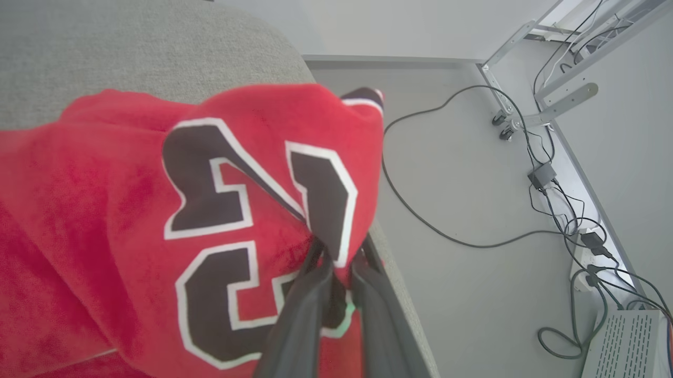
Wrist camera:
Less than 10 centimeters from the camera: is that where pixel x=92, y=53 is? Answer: no
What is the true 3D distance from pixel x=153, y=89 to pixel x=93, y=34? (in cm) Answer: about 8.3 centimeters
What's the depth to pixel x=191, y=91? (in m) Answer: about 0.228 meters
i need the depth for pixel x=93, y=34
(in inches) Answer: about 8.6 inches
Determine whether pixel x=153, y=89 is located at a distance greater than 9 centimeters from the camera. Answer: yes
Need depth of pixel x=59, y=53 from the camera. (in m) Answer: about 0.198 meters
